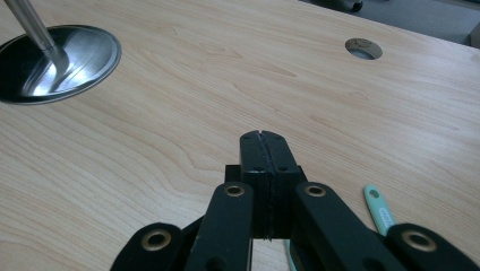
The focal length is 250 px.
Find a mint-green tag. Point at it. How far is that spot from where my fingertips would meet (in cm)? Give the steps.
Where the fingertips would meet: pixel (258, 154), depth ≈ 11.2 cm
Mint-green tag: pixel (378, 206), depth ≈ 19.1 cm
Ahead = object depth - fingertip depth = 19.1 - 11.2 = 7.9 cm
Right of the fingertips ≈ 10.0 cm
Down from the fingertips ≈ 4.7 cm
Distance = √(ahead² + right² + down²) = √(7.9² + 10.0² + 4.7²) = 13.6 cm
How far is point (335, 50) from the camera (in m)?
0.33
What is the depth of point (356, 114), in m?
0.26
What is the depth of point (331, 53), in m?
0.32
